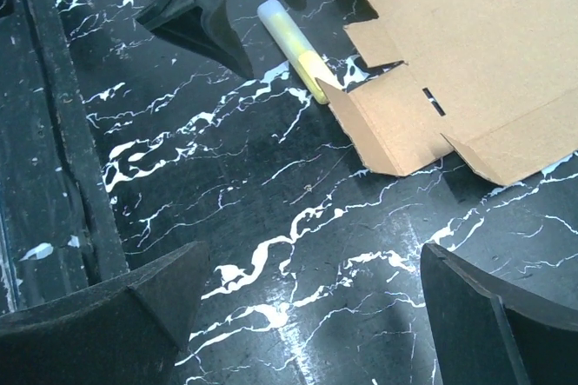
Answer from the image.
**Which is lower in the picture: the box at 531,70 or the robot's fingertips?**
the robot's fingertips

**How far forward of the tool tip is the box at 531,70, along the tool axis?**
around 0.194 m

